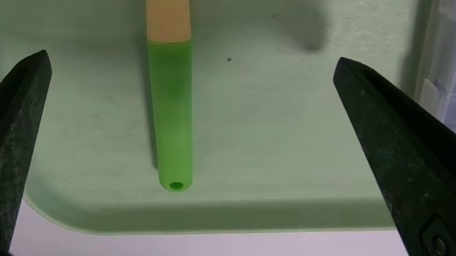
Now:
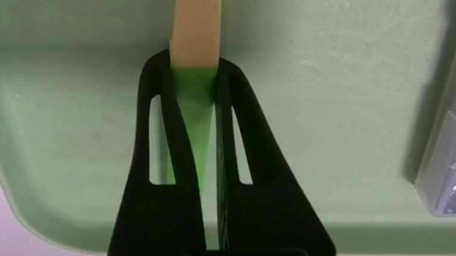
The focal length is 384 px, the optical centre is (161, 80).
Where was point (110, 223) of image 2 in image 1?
[112, 205]
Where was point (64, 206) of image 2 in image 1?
[70, 188]
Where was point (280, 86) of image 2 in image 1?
[267, 61]
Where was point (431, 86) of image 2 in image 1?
[409, 57]
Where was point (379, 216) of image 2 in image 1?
[371, 190]
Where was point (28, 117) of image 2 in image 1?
hidden
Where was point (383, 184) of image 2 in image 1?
hidden
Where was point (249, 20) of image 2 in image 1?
out of view
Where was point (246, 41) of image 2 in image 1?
[233, 18]
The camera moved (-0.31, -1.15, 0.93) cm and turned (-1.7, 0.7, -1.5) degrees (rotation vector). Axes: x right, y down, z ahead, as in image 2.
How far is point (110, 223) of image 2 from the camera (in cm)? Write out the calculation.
Match in image 1: (112, 205)
Lens distortion: small
With the camera's turn undone = (112, 205) rotated by (1.7, -0.7, 1.5) degrees = (105, 191)
Parallax in y = 191 − 223 = -32 px
Pixels from centre = 191 − 80 = 111 px
Depth = (focal length × move down − pixels from centre × move ahead) / parallax = (384 × (-1.15) − 111 × 0.93) / (-32) = (-441.6 − 103.23) / (-32) = -544.83 / (-32) = 17.0 cm
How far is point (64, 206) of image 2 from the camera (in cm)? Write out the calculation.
Match in image 1: (70, 188)
Lens distortion: small
With the camera's turn undone = (70, 188) rotated by (1.7, -0.7, 1.5) degrees = (63, 174)
Parallax in y = 174 − 206 = -32 px
Pixels from centre = 174 − 80 = 94 px
Depth = (focal length × move down − pixels from centre × move ahead) / parallax = (384 × (-1.15) − 94 × 0.93) / (-32) = (-441.6 − 87.42) / (-32) = -529.02 / (-32) = 16.5 cm
